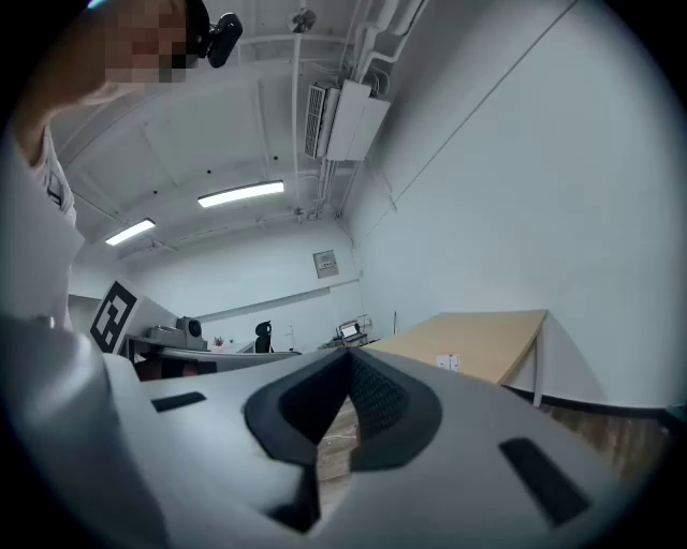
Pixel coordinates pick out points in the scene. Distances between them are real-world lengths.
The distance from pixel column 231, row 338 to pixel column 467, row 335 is 3.72 metres.
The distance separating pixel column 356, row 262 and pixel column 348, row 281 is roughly 0.45 metres.
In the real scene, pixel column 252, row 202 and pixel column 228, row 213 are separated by 0.59 metres, point to point.
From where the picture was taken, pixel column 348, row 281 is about 3.41 metres away.
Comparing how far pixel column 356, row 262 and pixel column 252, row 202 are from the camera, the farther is pixel column 356, row 262.
